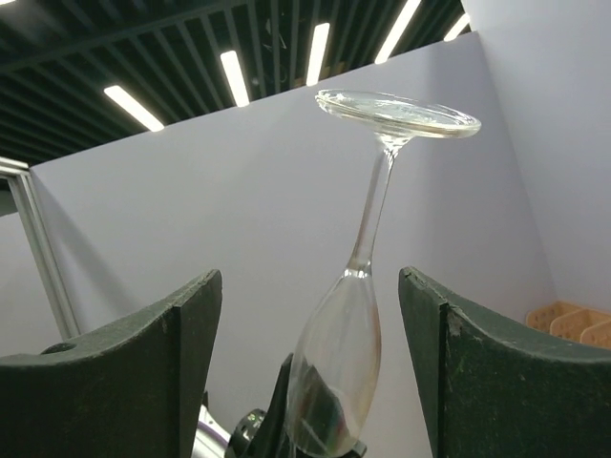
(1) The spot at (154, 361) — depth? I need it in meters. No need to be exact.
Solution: It's about 0.09 m away.
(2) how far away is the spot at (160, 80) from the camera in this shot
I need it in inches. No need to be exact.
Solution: Estimated at 108 in.
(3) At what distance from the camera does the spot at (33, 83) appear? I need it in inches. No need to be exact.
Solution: Depth: 90 in.
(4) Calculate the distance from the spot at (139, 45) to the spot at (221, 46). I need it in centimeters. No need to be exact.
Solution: About 53 cm.
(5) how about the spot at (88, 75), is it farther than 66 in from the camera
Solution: yes
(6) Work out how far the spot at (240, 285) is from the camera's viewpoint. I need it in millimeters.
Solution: Estimated at 818 mm.
